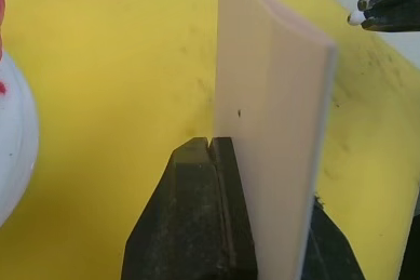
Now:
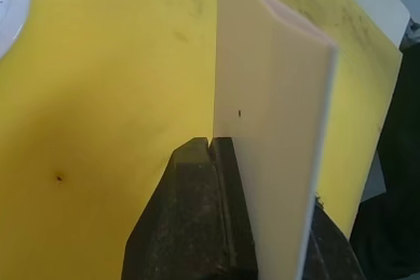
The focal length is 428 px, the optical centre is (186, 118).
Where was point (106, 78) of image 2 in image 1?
[116, 199]
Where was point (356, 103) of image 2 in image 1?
[389, 158]
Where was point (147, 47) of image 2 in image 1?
[156, 154]
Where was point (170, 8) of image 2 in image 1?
[178, 105]
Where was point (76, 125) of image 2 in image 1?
[88, 256]
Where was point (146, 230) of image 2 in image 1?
on the gripper
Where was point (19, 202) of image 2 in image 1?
out of view
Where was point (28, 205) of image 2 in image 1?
out of view
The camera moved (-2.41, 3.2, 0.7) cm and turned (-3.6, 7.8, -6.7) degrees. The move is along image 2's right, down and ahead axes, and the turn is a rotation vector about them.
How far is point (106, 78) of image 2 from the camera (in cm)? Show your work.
Same point in image 1: (116, 199)
Lens distortion: small
Corrected for the turn = (116, 199) rotated by (3.6, -7.8, 6.7) degrees = (48, 161)
Disparity in y = 161 - 78 = 83 px
Pixels from centre = 161 - 118 = 43 px
Depth = (focal length · move down - pixels from centre · move ahead) / disparity = (428 · 3.2 - 43 · 0.7) / 83 = (1369.6 - 30.1) / 83 = 1339.5 / 83 = 16.1 cm
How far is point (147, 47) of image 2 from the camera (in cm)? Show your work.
Same point in image 1: (156, 154)
Lens distortion: small
Corrected for the turn = (156, 154) rotated by (3.6, -7.8, 6.7) degrees = (94, 120)
Disparity in y = 120 - 47 = 73 px
Pixels from centre = 120 - 118 = 2 px
Depth = (focal length · move down - pixels from centre · move ahead) / disparity = (428 · 3.2 - 2 · 0.7) / 73 = (1369.6 - 1.4) / 73 = 1368.2 / 73 = 18.7 cm
